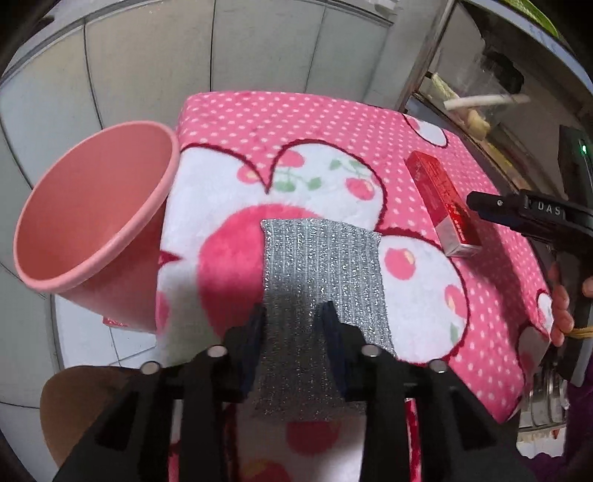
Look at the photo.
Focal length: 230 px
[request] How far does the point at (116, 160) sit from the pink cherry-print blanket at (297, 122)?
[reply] 24.7 centimetres
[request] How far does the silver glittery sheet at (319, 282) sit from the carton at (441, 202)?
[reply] 15.6 centimetres
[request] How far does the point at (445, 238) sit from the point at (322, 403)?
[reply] 17.9 centimetres
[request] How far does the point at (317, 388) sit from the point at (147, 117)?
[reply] 83.5 centimetres
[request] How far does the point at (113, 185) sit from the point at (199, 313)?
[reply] 28.0 centimetres
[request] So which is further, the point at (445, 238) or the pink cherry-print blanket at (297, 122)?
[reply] the pink cherry-print blanket at (297, 122)
